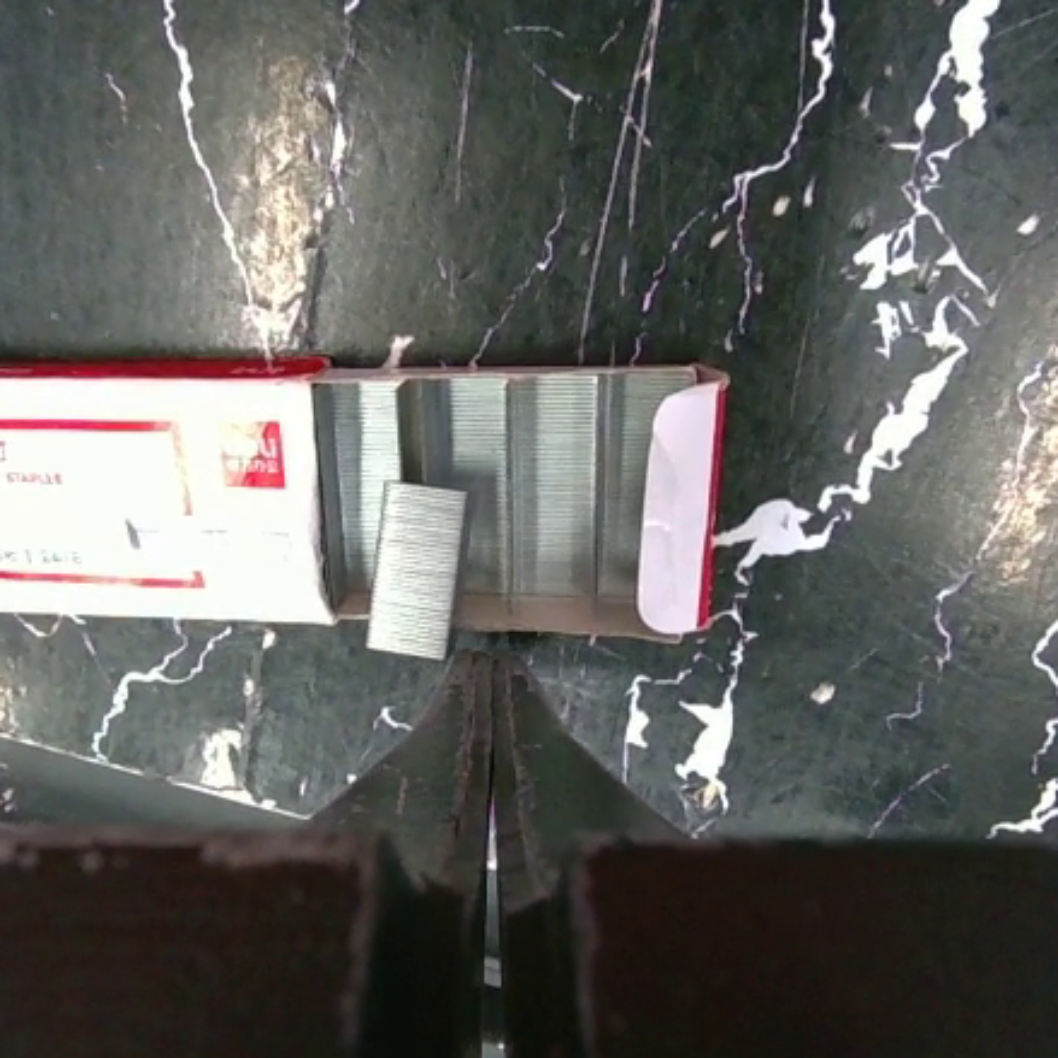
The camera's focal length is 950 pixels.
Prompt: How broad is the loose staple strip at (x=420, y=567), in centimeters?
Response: 1.2 centimeters

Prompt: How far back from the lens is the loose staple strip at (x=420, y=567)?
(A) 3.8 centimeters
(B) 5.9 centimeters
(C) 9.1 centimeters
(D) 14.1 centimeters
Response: (D) 14.1 centimeters

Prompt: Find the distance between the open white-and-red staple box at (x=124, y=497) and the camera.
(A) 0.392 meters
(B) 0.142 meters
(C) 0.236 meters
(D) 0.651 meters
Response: (B) 0.142 meters

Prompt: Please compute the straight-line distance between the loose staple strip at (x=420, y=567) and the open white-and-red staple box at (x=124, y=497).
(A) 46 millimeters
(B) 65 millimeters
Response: (A) 46 millimeters

